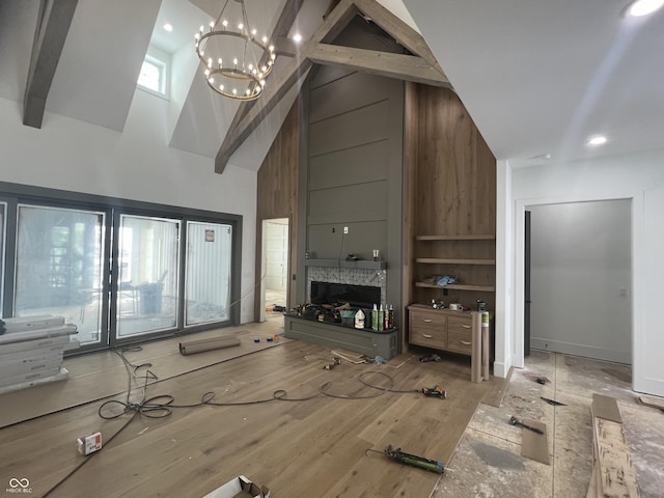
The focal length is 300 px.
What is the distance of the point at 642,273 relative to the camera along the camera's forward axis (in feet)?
11.0

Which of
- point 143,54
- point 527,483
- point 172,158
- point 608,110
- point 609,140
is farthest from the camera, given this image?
point 172,158

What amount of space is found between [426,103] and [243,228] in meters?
4.31

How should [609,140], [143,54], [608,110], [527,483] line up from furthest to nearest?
[143,54]
[609,140]
[608,110]
[527,483]

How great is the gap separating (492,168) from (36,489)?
216 inches

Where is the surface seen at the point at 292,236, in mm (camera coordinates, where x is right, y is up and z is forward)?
(-825, 268, 6238)

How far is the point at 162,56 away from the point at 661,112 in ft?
21.5

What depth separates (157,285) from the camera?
5348mm

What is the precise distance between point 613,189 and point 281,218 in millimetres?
5203

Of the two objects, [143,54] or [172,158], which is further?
[172,158]

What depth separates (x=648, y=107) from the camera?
239 centimetres

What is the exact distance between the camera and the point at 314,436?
2.48 meters

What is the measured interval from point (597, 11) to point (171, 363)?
5154 mm

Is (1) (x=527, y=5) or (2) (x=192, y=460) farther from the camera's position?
(2) (x=192, y=460)

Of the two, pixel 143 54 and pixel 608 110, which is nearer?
pixel 608 110

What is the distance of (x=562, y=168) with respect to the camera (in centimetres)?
381

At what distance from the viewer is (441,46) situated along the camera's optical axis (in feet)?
6.01

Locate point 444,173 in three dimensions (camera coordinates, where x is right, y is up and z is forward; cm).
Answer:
(176, 118, 473)

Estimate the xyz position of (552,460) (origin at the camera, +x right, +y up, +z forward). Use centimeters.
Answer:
(162, -155, 222)

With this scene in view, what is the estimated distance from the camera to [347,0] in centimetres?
424

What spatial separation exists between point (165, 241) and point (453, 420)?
5.22 meters

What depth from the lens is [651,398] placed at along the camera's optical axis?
10.4 ft

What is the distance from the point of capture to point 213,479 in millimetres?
1989
